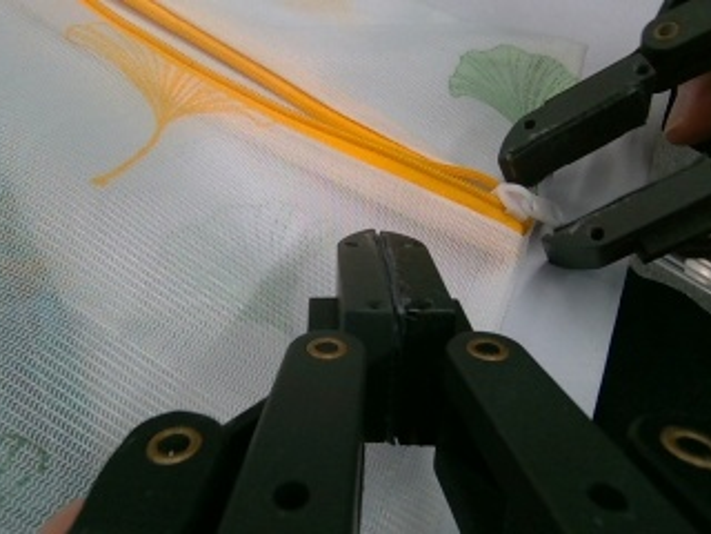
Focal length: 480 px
**Where along the depth axis is the spot at pixel x=1, y=294, counting from the camera, in m?**
0.089 m.

**quick q: the spot at pixel x=105, y=181 under 0.04 m from the cam?**
Nope.

**Which is the far one, the spot at pixel x=461, y=468 or the spot at pixel x=174, y=348?**
The spot at pixel x=174, y=348.

**Is the spot at pixel x=483, y=430 further away from the camera than the spot at pixel x=505, y=101?**
Nope.

**Need depth of the spot at pixel x=96, y=212 from the camera. [m]**
0.102 m.

**Measure the spot at pixel x=483, y=430 to the spot at pixel x=1, y=294, straight line. [m]**
0.090 m.

